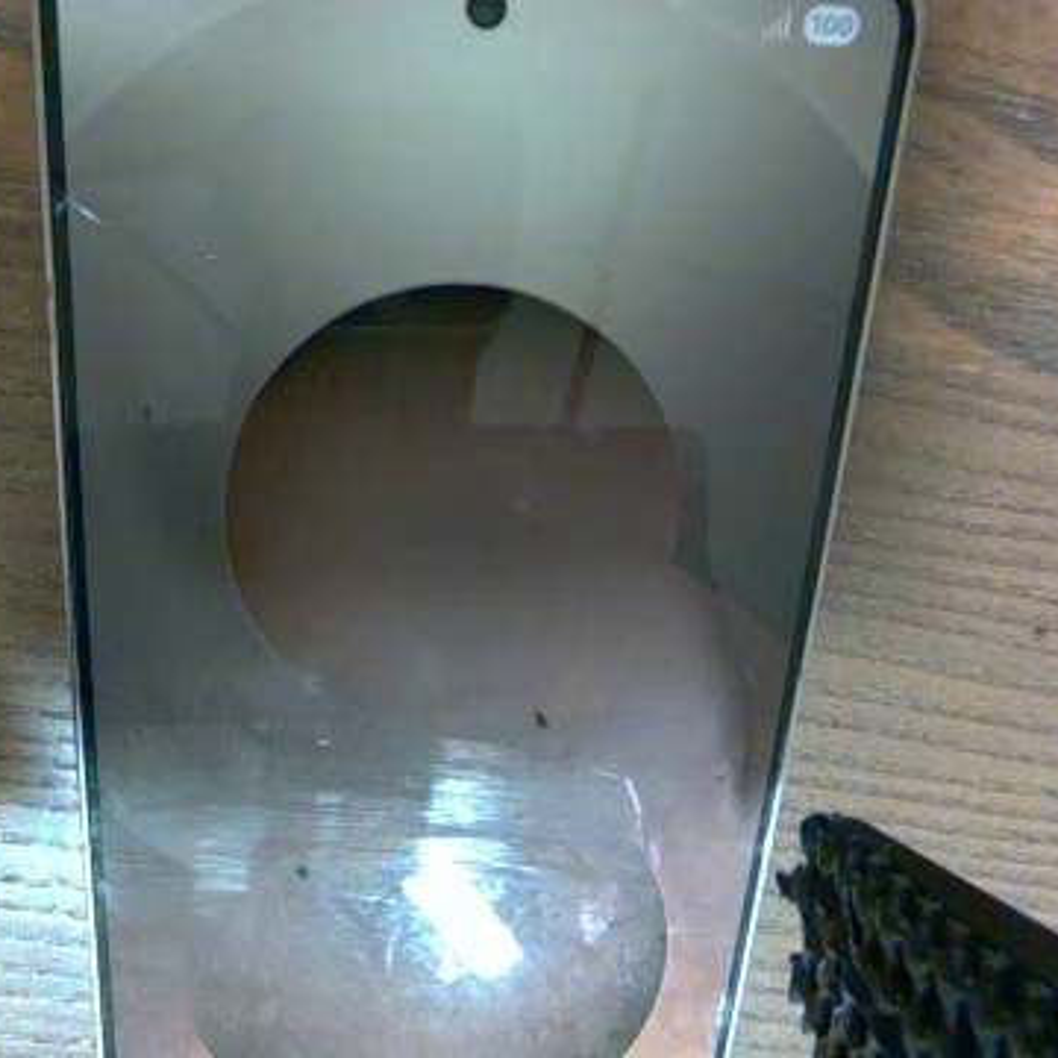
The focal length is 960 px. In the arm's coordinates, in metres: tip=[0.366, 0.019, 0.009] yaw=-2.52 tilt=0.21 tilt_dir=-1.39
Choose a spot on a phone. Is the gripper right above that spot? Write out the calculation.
Phone: at (471, 233)
Where the gripper would land: (374, 817)
Error right in the image ≈ 0.008 m
Error up in the image ≈ 0.061 m
Image right, in the arm's axes = (cos(yaw), sin(yaw)) = (cos(-2.52), sin(-2.52)) = (-0.813, -0.582)
Image up, in the arm's axes = (-sin(yaw), cos(yaw)) = (0.582, -0.813)
Move = error right * image right + error up * image up = 0.008 * (-0.813, -0.582) + 0.061 * (0.582, -0.813) = (0.029, -0.054) m
Goal = tip + move = (0.366, 0.019) + (0.029, -0.054) = (0.395, -0.035) m
Length of the move = sqrt(0.029^2 + (-0.054)^2) = 0.061 m
Lined up (within 0.02 m)? 0.061 >= 0.02, so no
